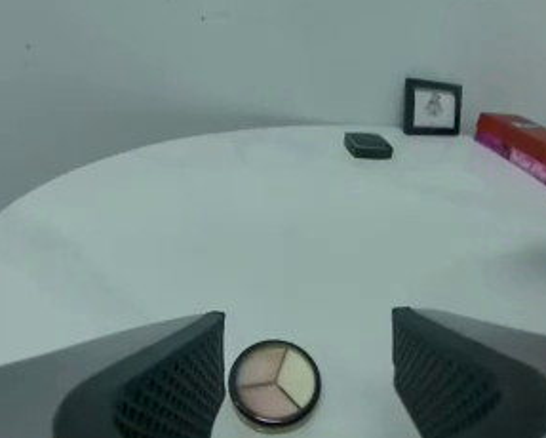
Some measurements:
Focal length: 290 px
(1) Which would the camera see as farther away: the round compact at (273, 381) or the surface at (63, 320)?
Solution: The surface at (63, 320)
(2) Determine whether the surface at (71, 212) is located at a distance greater than 23 inches from the camera. Yes or no?
Solution: No
(3) Estimate the camera's range to the surface at (139, 67). Answer in inches.
Solution: 15.9 inches
(4) Report the point-to-point distance between the round compact at (273, 381) and the surface at (52, 292). Answer in inches.
Solution: 7.0 inches
(5) how far away is the surface at (520, 248) from the camera in this shot
Answer in inches.
Solution: 10.1 inches
